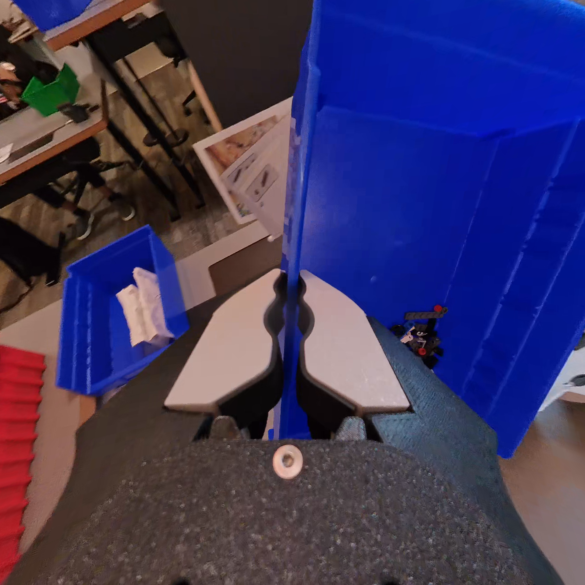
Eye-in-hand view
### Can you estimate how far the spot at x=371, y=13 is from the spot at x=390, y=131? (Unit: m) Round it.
around 0.08 m

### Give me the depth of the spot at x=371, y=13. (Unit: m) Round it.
around 0.11 m

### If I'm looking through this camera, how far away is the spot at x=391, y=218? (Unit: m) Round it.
around 0.21 m

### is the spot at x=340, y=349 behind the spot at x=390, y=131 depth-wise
no

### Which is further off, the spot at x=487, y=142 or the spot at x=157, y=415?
the spot at x=487, y=142

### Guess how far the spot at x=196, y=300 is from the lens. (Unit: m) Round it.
around 0.56 m

